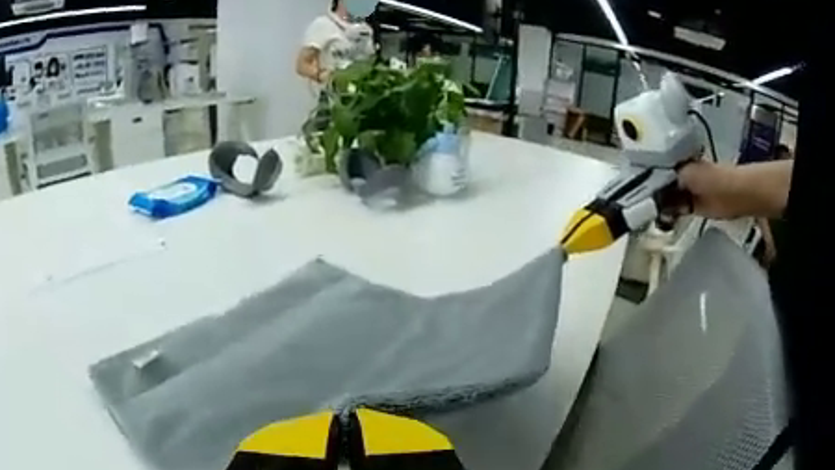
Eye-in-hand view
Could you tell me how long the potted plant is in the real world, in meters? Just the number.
0.394

